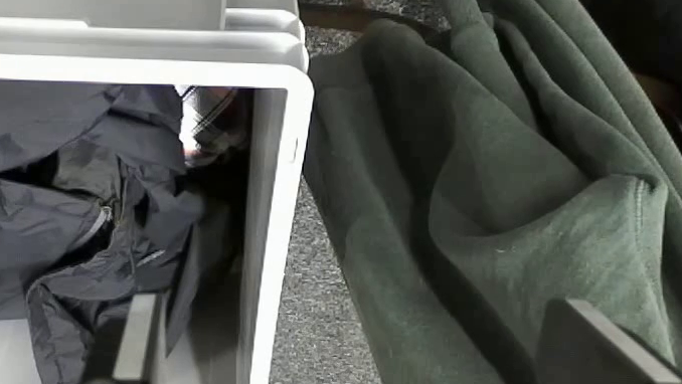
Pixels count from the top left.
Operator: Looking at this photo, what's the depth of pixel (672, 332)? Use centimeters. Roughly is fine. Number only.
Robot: 39
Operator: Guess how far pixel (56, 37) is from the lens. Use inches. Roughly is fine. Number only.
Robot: 15
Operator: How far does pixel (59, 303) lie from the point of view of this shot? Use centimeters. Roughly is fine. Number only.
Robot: 75
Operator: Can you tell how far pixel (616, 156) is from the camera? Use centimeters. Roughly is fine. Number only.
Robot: 41
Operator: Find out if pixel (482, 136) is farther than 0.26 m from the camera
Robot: Yes
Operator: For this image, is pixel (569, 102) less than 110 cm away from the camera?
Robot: Yes
